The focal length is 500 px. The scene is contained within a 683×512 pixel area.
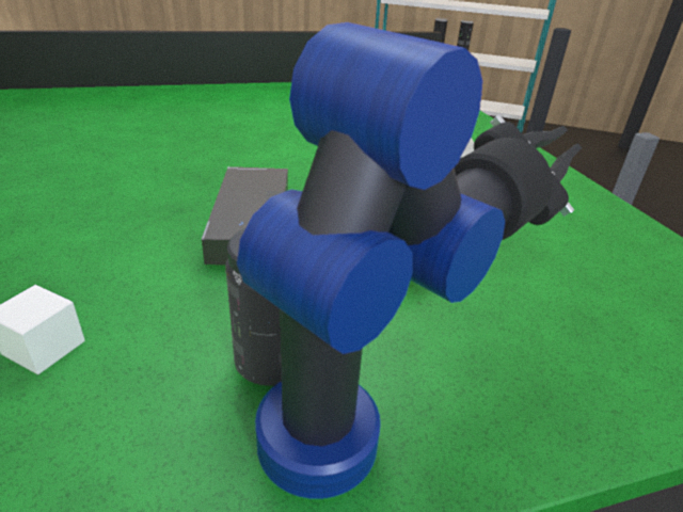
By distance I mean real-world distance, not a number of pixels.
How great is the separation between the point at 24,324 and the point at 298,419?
0.244 metres

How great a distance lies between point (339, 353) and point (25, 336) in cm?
27.0

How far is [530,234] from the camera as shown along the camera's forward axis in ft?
2.164

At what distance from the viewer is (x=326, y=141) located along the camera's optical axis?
0.256 m

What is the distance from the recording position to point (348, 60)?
0.784 ft

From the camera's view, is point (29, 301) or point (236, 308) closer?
point (236, 308)

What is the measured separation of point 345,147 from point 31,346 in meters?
0.323

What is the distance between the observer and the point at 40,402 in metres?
0.396

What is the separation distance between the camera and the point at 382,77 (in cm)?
22.6

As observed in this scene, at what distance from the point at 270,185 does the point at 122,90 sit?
625mm

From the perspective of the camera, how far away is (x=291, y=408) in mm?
325

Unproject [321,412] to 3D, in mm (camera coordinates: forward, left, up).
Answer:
(318, 13, -99)

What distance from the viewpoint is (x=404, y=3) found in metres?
2.012

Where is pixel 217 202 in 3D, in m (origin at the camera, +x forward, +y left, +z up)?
(0.614, 0.152, 0.066)

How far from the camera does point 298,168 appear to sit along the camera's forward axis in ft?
2.605

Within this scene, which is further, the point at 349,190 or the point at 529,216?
the point at 529,216

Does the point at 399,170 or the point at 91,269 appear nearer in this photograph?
the point at 399,170
